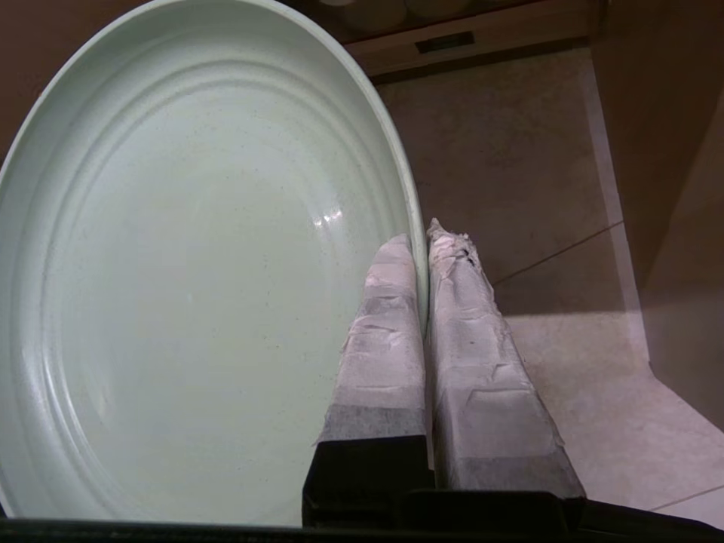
In this image, the depth of the dish at (183,286) is roughly 18.8cm.
Between the surface at (200,260) and the surface at (5,141), the one closer to the camera is the surface at (200,260).
The estimated depth of the surface at (669,42) from the camera is 30.1cm.
